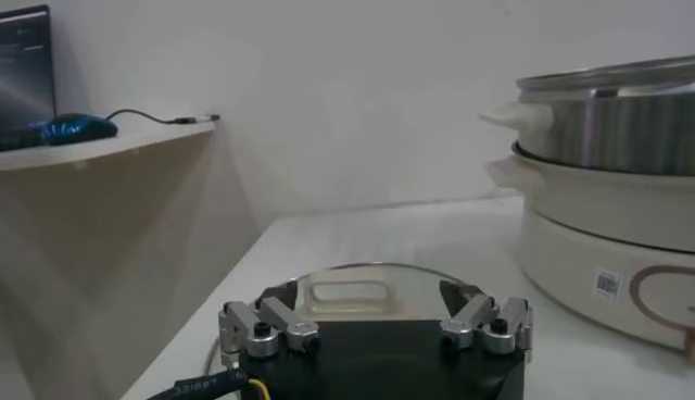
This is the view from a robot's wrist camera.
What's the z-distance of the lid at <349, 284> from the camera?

About 323 millimeters.

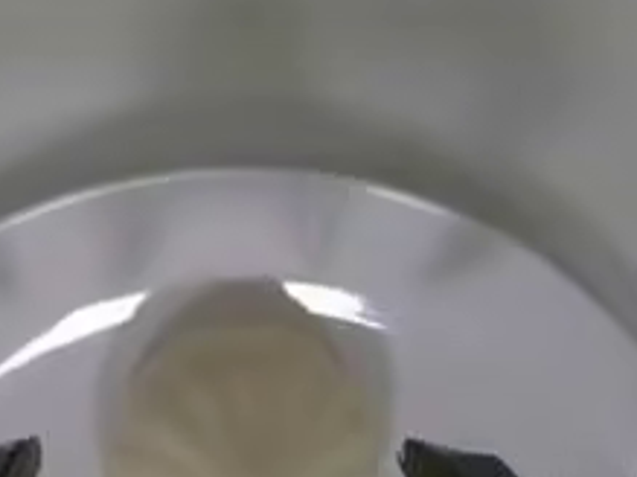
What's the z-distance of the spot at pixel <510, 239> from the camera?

About 291 millimeters.

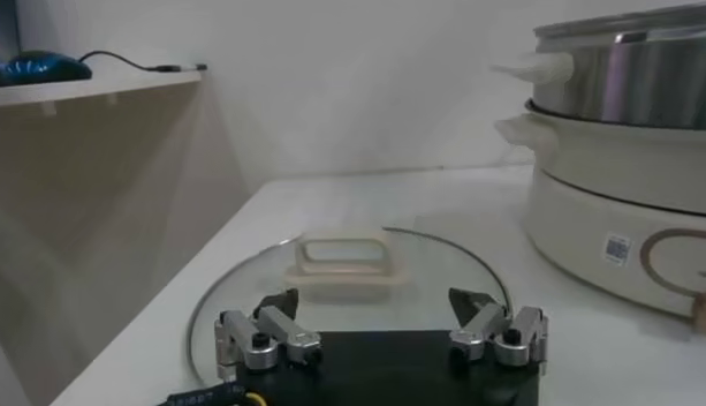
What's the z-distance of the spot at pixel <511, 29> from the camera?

About 602 millimeters.

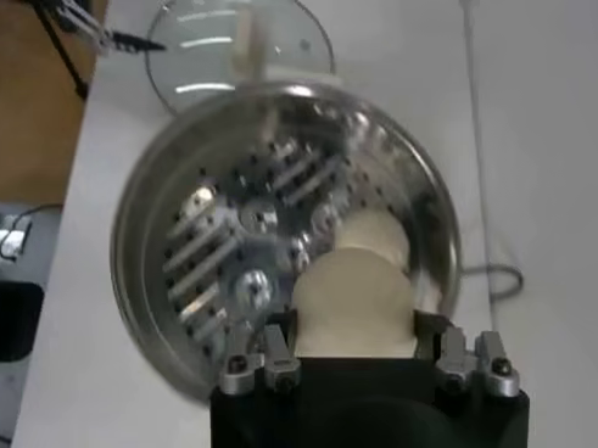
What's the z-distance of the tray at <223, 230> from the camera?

About 397 millimeters.

